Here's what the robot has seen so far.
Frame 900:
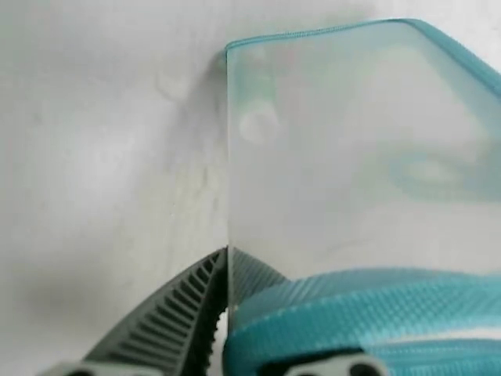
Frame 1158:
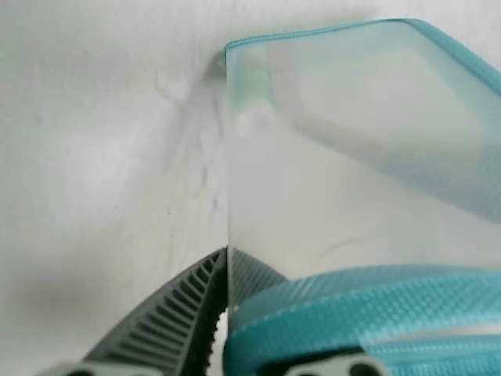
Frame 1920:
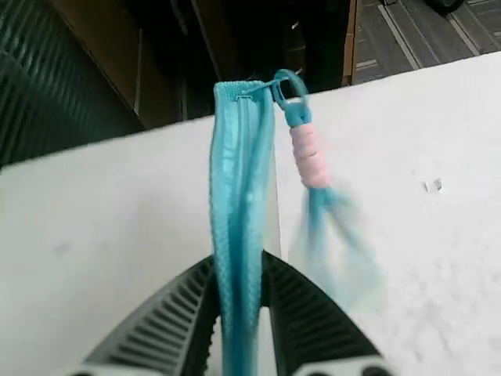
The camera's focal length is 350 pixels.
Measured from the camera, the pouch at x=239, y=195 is 12.7 centimetres away.
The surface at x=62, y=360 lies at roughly 36.3 centimetres from the camera.
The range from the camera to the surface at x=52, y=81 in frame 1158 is 24.0 centimetres.
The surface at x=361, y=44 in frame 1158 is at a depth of 19.6 centimetres.
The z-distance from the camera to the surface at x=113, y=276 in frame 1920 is 39.4 centimetres.
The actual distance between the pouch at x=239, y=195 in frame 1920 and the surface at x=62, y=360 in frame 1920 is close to 34.8 centimetres.
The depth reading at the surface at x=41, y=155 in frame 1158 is 25.0 centimetres.
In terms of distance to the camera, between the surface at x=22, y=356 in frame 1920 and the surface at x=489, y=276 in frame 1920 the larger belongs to the surface at x=22, y=356 in frame 1920.
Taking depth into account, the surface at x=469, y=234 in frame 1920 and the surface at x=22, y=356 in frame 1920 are 46.8 centimetres apart.
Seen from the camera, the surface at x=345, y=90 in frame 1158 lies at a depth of 19.6 centimetres.
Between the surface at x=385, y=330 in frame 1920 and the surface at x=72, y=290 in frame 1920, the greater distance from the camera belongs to the surface at x=72, y=290 in frame 1920.
